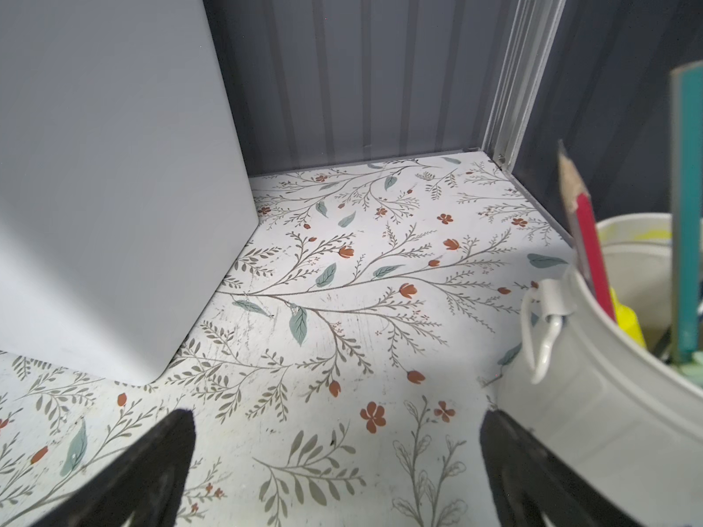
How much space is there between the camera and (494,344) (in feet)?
0.739

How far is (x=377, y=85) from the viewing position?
40.0 cm

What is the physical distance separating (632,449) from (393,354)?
132 mm

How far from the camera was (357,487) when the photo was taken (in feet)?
0.556

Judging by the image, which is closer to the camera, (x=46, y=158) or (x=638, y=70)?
(x=46, y=158)

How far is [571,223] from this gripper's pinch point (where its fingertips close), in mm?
104

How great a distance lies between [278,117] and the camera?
41.0 centimetres

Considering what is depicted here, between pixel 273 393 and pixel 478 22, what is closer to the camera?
pixel 273 393

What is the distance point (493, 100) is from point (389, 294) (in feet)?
1.134

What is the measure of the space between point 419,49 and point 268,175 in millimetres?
253

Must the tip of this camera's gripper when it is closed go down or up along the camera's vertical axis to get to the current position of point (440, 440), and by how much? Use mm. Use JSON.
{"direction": "down", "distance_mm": 52}

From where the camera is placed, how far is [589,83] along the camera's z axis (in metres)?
0.316

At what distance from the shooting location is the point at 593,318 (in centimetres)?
10.8

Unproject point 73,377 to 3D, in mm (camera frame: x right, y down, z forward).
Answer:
(-215, 83, 220)

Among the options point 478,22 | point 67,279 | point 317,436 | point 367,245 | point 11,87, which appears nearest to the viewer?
point 11,87

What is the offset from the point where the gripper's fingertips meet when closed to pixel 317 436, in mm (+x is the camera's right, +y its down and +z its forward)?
(-16, 54, 93)

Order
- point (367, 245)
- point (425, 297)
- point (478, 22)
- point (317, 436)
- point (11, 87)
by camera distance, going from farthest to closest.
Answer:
point (478, 22) > point (367, 245) > point (425, 297) > point (317, 436) > point (11, 87)

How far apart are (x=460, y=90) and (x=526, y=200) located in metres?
0.183

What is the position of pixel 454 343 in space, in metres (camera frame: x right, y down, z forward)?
(0.077, 0.056, 0.227)

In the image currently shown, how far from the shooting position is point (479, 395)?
0.659ft

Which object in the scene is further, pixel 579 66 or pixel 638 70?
pixel 579 66

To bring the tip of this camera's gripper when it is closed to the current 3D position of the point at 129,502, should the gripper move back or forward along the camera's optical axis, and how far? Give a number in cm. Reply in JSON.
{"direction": "back", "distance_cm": 3.0}

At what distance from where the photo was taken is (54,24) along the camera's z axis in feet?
0.403

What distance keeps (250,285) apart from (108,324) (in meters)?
0.120

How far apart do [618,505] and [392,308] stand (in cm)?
15.5

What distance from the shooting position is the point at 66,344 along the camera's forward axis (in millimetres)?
171

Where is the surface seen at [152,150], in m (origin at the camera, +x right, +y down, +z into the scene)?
(-0.128, -0.068, 0.183)
